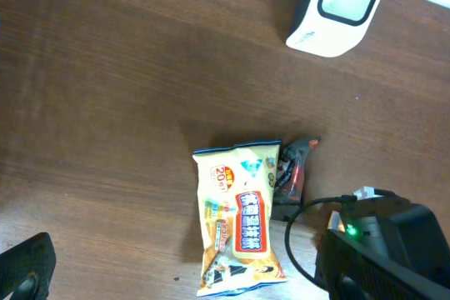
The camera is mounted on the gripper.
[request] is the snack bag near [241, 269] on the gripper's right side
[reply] yes
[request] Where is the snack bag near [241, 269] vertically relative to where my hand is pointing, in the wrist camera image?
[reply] 22.8 cm down
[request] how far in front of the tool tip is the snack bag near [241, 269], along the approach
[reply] 18.2 cm
